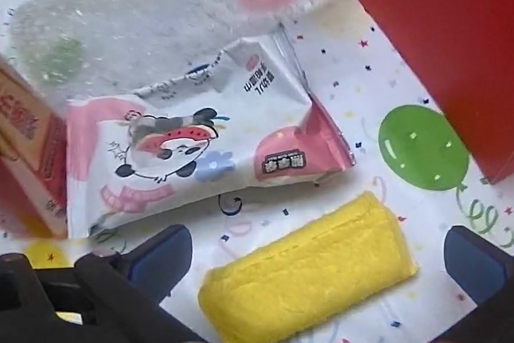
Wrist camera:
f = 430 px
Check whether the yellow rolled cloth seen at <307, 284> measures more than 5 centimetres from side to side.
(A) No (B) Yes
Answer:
A
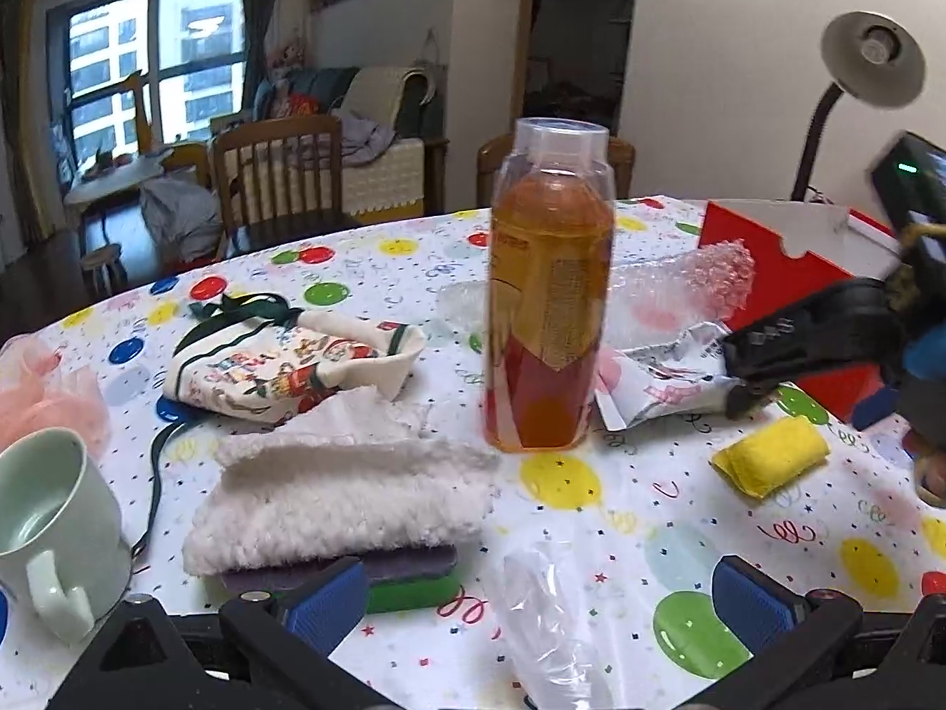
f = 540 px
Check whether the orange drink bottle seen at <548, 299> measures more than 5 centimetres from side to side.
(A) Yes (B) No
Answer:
A
